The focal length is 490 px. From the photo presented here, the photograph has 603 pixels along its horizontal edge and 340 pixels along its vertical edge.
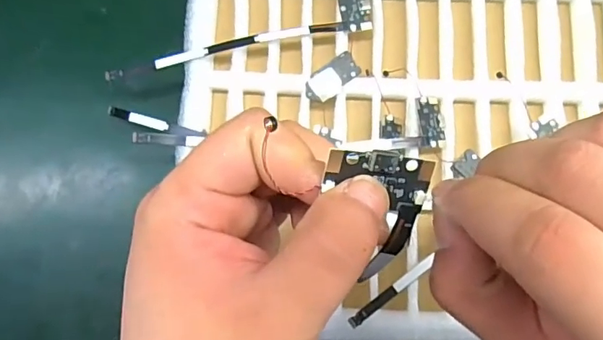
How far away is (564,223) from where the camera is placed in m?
0.118

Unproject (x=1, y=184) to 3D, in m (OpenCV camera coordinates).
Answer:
(-0.236, 0.010, 0.403)

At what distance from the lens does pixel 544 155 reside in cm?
13.0

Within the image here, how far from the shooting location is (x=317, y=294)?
0.466ft

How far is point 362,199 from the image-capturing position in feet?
0.490

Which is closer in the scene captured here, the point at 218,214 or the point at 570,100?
the point at 218,214

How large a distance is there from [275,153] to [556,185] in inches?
3.23

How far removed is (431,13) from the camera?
363 millimetres

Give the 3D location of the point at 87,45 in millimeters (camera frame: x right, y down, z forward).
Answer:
(-178, -104, 415)

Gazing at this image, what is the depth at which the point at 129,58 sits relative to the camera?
1.374 ft

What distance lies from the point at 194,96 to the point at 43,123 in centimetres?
14.9

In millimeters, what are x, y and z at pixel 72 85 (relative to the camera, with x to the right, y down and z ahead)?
(-188, -71, 412)

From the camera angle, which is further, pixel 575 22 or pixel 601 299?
pixel 575 22

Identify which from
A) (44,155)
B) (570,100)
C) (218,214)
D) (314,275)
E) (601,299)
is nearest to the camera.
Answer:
(601,299)

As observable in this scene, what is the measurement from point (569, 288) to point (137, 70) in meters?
0.378

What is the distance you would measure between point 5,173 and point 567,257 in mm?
415

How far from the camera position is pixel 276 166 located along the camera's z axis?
0.518 feet

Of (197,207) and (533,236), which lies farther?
(197,207)

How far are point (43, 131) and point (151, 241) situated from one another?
30.1 cm

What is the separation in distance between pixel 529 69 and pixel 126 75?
32.0 cm

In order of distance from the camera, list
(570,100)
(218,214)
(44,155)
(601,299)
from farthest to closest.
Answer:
(44,155), (570,100), (218,214), (601,299)

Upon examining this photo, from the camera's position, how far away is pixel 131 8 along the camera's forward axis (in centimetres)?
42.4

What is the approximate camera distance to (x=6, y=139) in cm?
41.0
